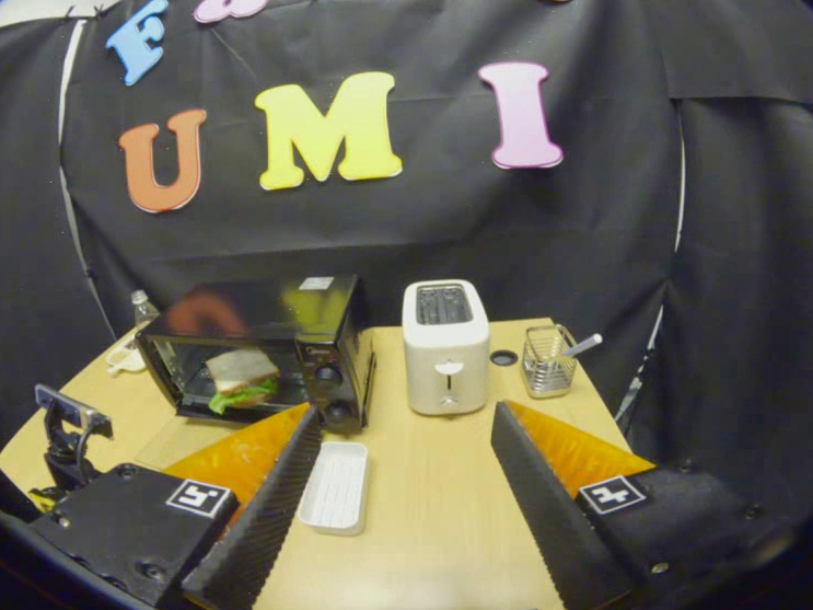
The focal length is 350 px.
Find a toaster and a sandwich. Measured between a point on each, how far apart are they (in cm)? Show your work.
Toaster: pixel (443, 312), depth ≈ 49.5 cm
Sandwich: pixel (243, 372), depth ≈ 50.3 cm
Offset in the image plane ≈ 33.2 cm
Depth offset = 50.3 - 49.5 = 0.8 cm
Total distance = √(offset in the image plane² + depth offset²) = √(33.2² + 0.8²) = 33.2 cm
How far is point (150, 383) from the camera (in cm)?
56.8
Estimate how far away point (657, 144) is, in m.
0.627
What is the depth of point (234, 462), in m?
0.091
